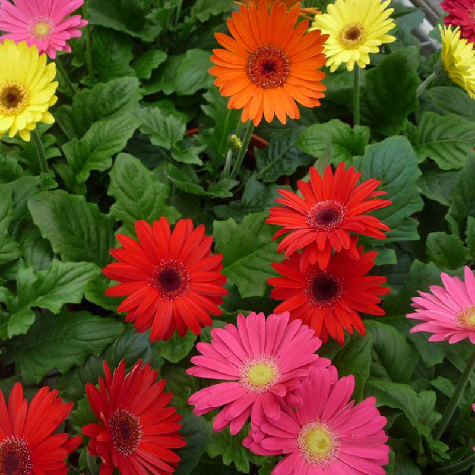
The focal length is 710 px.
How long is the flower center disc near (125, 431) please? Roughly 3.0 centimeters at its longest.
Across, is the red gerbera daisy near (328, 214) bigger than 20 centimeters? no
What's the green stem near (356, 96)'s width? About 0.6 centimeters across.
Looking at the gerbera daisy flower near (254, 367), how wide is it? Roughly 9.0 centimeters.
